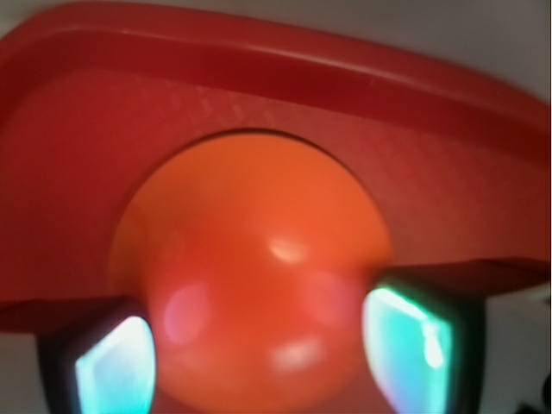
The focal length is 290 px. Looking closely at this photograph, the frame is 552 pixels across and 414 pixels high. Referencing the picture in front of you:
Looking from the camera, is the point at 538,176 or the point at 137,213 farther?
the point at 538,176

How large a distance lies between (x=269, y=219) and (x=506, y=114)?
9.9cm

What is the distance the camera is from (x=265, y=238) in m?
0.086

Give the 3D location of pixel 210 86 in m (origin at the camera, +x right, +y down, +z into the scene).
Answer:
(-0.019, -0.046, 0.103)

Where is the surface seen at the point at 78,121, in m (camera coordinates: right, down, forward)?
(-0.068, -0.033, 0.101)

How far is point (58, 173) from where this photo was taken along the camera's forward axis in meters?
0.101

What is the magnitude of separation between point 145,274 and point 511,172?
0.145 m

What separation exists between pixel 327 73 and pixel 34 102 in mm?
109

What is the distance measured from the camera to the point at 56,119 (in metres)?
0.101

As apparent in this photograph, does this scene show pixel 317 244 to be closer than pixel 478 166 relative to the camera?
Yes

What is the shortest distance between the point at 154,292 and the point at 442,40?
5.61 inches

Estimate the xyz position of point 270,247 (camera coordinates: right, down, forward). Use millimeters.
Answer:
(2, 11, 86)

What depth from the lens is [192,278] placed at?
85mm

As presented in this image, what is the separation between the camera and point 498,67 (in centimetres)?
10.9

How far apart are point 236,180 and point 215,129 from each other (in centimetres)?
2.9

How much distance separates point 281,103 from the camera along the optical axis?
0.344ft

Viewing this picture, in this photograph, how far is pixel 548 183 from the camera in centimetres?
11.1

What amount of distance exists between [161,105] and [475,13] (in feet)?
0.447

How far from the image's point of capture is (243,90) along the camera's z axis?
104 mm

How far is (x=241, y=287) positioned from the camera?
0.086 metres
